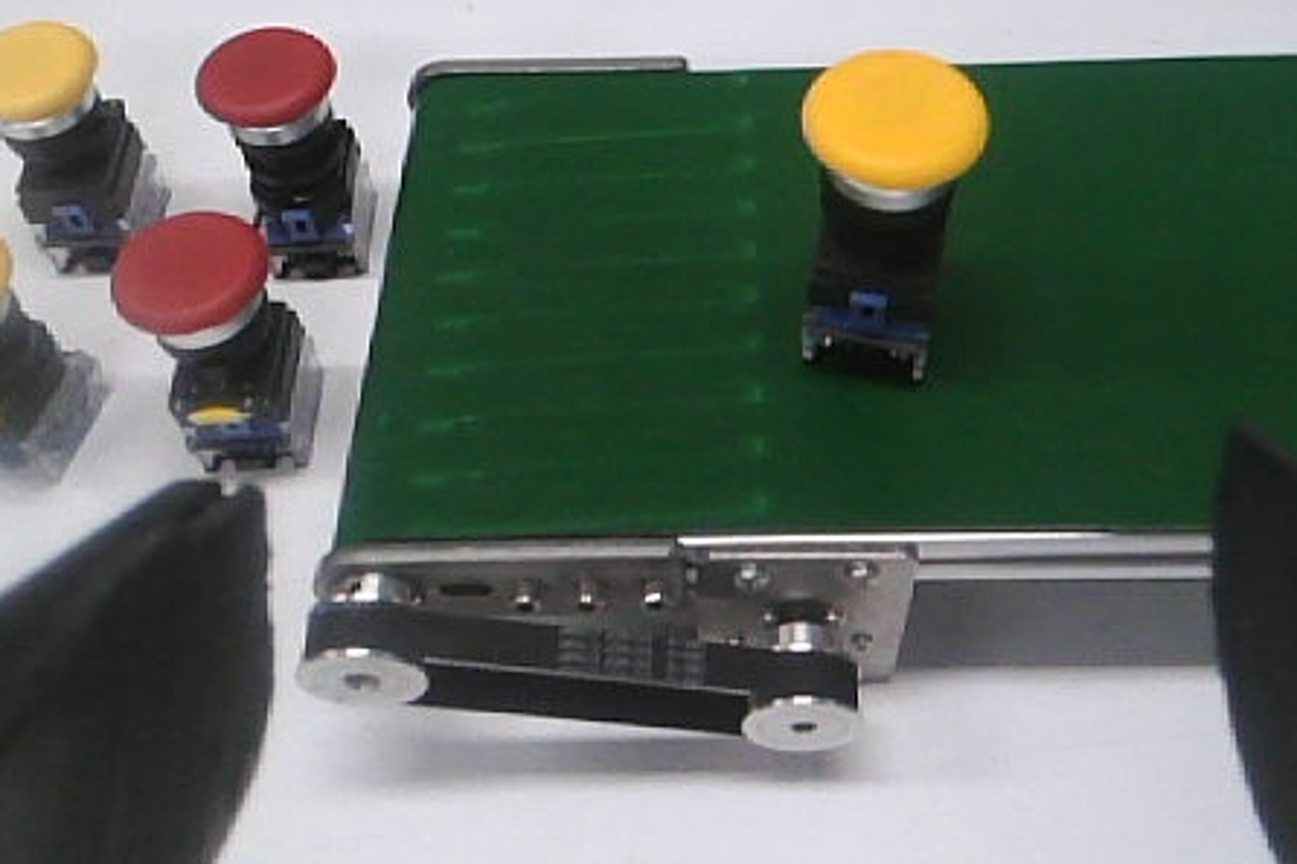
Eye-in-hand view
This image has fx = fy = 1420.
i need the depth for the yellow button at (897, 123)
Round it.

12 inches

Estimate the distance from the camera to the red button at (263, 80). Round it.

16 inches

2 inches of clearance, enough for the red button at (263, 80)?

yes

3 inches wide hole, the yellow button at (897, 123) pass or not

yes

